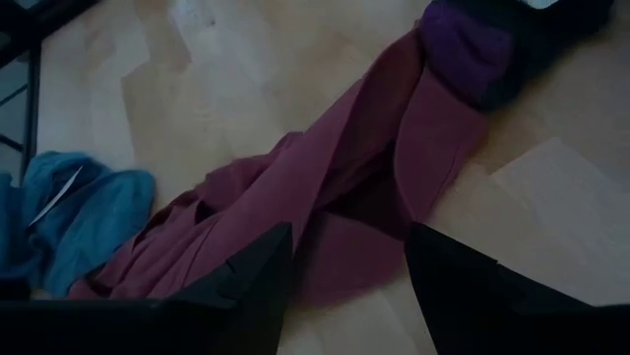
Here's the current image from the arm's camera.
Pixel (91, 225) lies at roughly 24 centimeters from the camera.
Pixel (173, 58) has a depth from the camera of 35 centimeters.
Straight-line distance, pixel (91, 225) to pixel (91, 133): 15 centimeters.
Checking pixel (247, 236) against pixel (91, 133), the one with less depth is pixel (247, 236).
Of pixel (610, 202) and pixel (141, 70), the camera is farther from pixel (141, 70).
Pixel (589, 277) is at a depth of 15 centimeters.
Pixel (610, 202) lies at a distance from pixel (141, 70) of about 43 centimeters.
